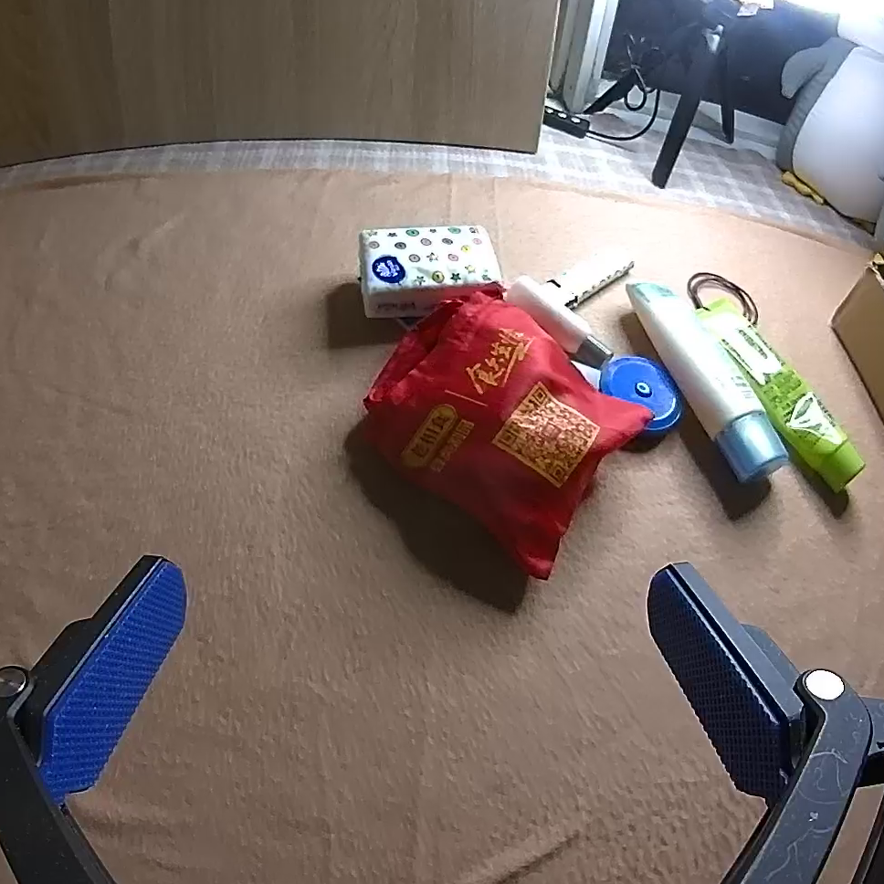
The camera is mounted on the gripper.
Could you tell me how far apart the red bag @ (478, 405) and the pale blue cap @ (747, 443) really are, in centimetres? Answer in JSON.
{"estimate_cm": 14.9}
